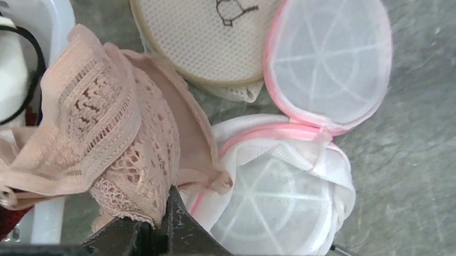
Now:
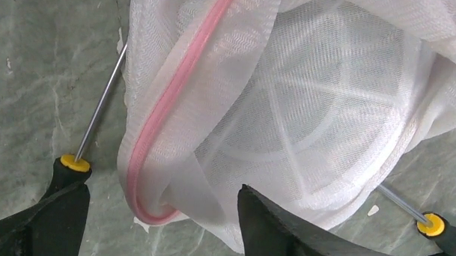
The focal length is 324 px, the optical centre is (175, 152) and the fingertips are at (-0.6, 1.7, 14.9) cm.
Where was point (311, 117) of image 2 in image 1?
[279, 212]
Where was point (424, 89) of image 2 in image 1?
[332, 191]
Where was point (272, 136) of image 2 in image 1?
[258, 225]
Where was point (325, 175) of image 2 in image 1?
[293, 244]
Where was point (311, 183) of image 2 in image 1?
[286, 250]
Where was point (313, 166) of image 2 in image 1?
[286, 240]
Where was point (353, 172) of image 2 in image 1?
[309, 241]
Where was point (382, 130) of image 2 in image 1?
[320, 215]
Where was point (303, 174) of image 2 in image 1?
[280, 245]
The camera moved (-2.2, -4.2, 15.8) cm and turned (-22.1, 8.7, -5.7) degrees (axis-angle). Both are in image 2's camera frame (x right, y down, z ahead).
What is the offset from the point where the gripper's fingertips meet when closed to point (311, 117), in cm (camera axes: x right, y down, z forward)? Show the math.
In image 1: (279, 212)
Lens distortion: small
Without the rotation = (279, 212) rotated by (22.1, -8.7, 5.7) degrees = (226, 93)
Shift in x = 226 − 311 = -85 px
Pixels from centre = 226 − 175 = 51 px
Depth = (focal length × move right − pixels from centre × move ahead) ÷ shift = (324 × (-2.2) − 51 × 15.8) ÷ (-85) = (-712.8 − 805.8) ÷ (-85) = -1518.6 ÷ (-85) = 17.9 cm
Right of the camera = (x − centre x) × depth ÷ focal length = (311 − 175) × 17.9 ÷ 324 = 7.5 cm
Down from the camera = (y − centre y) × depth ÷ focal length = (117 − 152) × 17.9 ÷ 324 = -1.9 cm
From the fingertips = (right, down, depth) − fingertips = (7.5, -1.9, 17.9) − (-0.6, 1.7, 14.9) = (8.1, -3.6, 3.0) cm
If I closed now, would that point be between the fingertips? no
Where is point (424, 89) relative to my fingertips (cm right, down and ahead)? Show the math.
In image 1: (332, 191)
Lens distortion: small
Without the rotation = (332, 191) rotated by (22.1, -8.7, 5.7) degrees = (279, 78)
Shift in x = 279 − 424 = -145 px
Pixels from centre = 279 − 175 = 104 px
Depth = (focal length × move right − pixels from centre × move ahead) ÷ shift = (324 × (-2.2) − 104 × 15.8) ÷ (-145) = (-712.8 − 1643.2) ÷ (-145) = -2356 ÷ (-145) = 16.2 cm
Right of the camera ≈ 12.7 cm
Down from the camera ≈ -3.2 cm
From the fingertips = (right, down, depth) − fingertips = (12.7, -3.2, 16.2) − (-0.6, 1.7, 14.9) = (13.3, -4.9, 1.3) cm
If I closed now, would that point be between the fingertips? no
